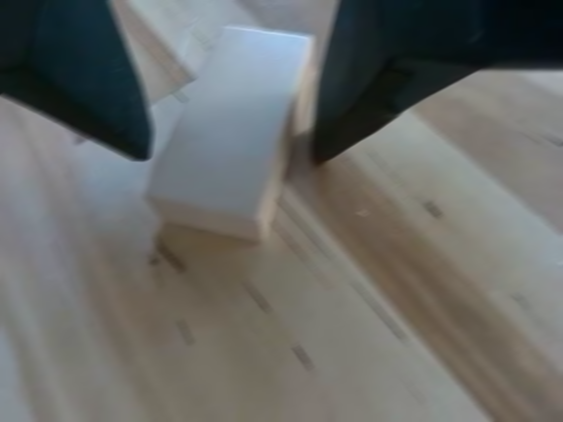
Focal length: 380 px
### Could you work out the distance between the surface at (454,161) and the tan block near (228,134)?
5.9 cm

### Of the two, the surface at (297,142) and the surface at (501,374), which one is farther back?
the surface at (297,142)

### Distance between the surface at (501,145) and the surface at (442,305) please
4.8 cm

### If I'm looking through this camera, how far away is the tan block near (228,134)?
9.2 cm

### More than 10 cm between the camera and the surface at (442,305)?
no

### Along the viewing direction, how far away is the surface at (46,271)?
9.1 cm

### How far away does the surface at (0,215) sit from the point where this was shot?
10.0 cm

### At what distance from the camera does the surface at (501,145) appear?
10.3 cm

